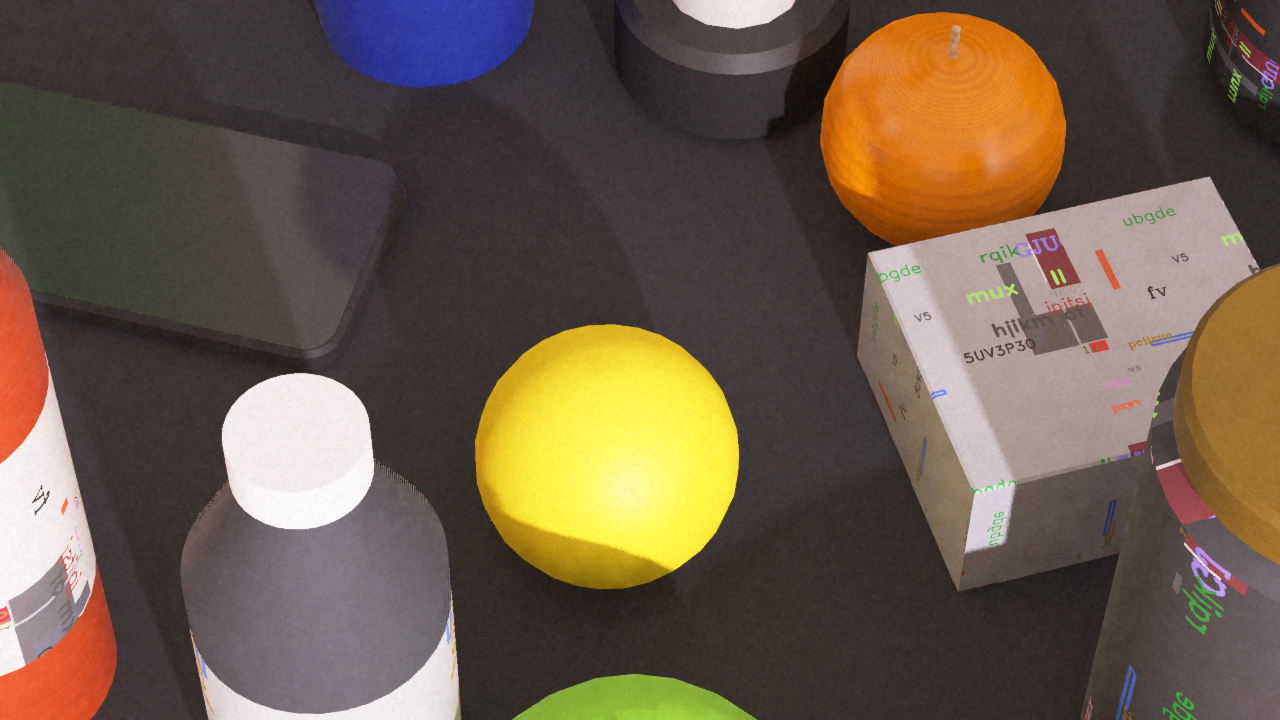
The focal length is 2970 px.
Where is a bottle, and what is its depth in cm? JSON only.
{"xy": [317, 570], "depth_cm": 61.3}
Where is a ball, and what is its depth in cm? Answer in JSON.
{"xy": [606, 456], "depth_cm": 71.7}
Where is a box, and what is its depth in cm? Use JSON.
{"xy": [1040, 367], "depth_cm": 75.3}
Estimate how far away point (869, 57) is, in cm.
80.5
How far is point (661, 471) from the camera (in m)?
0.72
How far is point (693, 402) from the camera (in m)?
0.73
